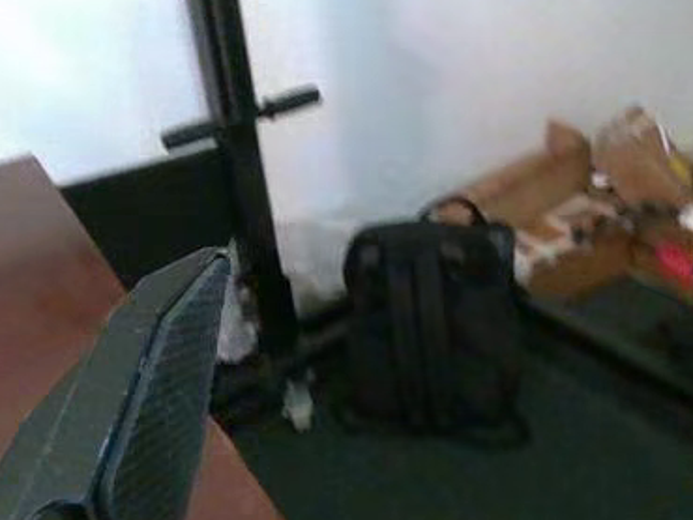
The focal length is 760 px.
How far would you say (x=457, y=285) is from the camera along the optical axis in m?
1.129

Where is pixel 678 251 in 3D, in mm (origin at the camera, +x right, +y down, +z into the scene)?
(618, -16, 1380)

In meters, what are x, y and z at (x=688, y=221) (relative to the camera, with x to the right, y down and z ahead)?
(0.625, -0.070, 1.351)

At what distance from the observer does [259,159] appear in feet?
3.518

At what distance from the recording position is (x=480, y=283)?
44.80 inches

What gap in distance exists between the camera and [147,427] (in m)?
0.079

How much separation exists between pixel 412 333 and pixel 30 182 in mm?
651

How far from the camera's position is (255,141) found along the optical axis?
105.7cm

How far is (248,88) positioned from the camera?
1.007 metres

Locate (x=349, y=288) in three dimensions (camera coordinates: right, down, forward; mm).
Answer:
(6, 42, 1189)

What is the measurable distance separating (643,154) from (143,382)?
1.471 metres

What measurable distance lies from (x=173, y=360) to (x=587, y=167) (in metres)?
1.544

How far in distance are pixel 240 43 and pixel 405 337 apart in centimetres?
49.0

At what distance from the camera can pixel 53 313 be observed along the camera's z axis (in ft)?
1.441

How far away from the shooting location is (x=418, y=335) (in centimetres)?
114.0

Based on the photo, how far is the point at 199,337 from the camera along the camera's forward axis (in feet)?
0.317
